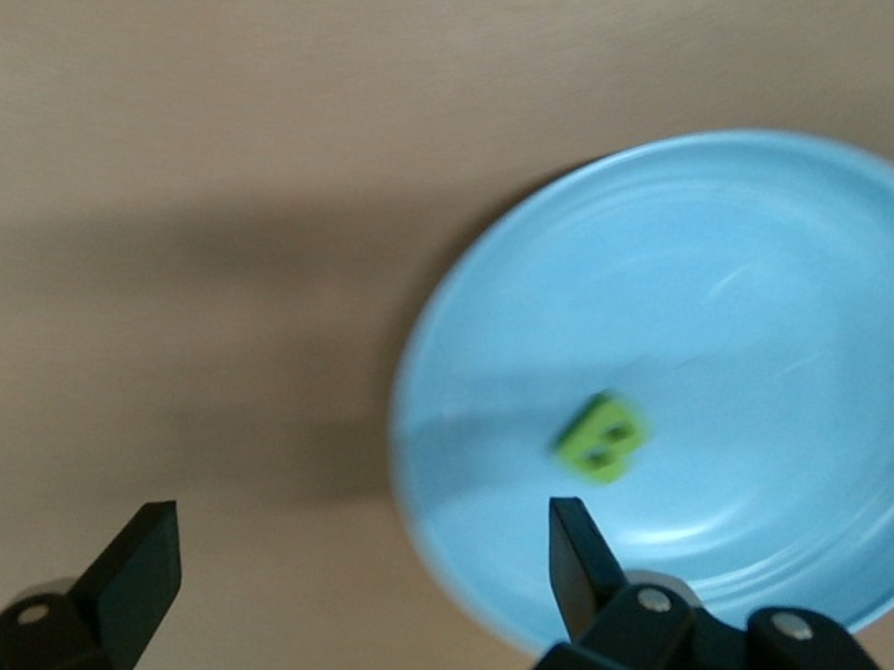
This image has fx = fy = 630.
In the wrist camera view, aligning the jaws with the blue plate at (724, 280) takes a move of 0.121 m right and 0.054 m up.
